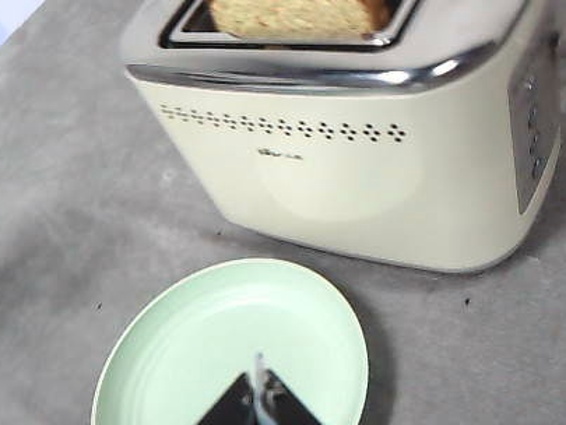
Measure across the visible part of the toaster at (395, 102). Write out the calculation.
Physical size ~ 25.0 cm
Opposite edges: (147, 102), (558, 102)
Apparent size = 558 - 147 = 411 px
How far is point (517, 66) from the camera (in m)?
0.310
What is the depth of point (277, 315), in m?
0.458
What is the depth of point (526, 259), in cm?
41.6
